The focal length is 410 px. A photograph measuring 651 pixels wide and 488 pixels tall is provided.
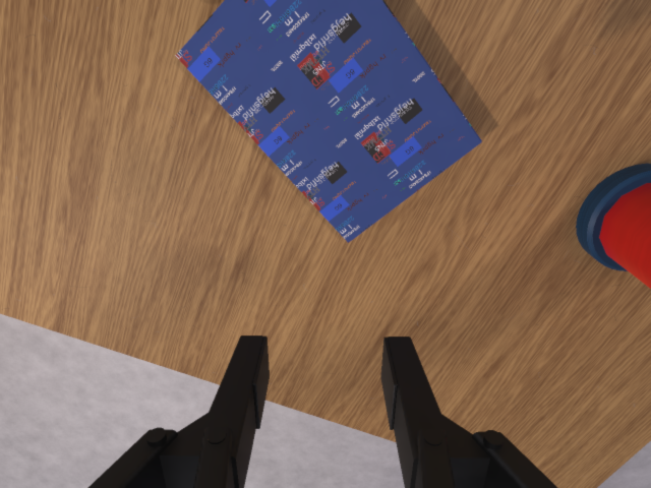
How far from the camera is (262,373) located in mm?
134

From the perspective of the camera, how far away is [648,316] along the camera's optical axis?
0.388 metres

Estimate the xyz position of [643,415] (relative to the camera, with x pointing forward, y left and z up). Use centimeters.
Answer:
(44.4, -34.8, -18.8)

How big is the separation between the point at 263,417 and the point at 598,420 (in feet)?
3.598

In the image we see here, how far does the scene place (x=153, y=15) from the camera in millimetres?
290

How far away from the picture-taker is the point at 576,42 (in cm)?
29.0

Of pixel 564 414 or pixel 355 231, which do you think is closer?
pixel 355 231

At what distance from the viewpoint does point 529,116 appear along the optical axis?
31.3 cm

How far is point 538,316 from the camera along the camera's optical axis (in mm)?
392

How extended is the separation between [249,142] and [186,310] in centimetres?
18.1

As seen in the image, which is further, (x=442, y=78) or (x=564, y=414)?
(x=564, y=414)

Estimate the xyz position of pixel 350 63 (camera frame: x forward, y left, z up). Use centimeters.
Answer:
(28.3, -1.7, 12.6)

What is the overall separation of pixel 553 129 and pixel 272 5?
22.9cm

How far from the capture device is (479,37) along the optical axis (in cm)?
29.0

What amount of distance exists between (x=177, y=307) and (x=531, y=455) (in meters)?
0.437

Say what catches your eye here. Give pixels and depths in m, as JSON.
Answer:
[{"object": "book", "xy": [332, 101], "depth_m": 0.294}]

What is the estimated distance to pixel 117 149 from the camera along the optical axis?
33.3 cm

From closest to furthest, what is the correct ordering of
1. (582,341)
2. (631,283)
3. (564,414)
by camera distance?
(631,283) < (582,341) < (564,414)
